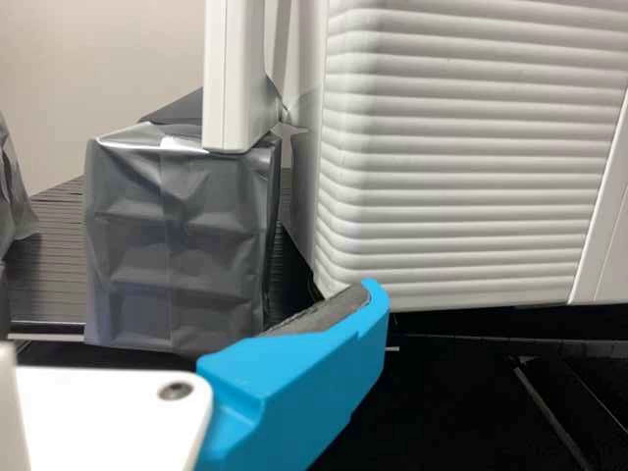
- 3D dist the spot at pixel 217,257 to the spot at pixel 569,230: 6.7 inches.
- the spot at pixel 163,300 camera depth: 8.7 inches.
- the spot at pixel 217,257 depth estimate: 8.3 inches.
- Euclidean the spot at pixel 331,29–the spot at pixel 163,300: 6.0 inches.
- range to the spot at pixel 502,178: 7.4 inches.
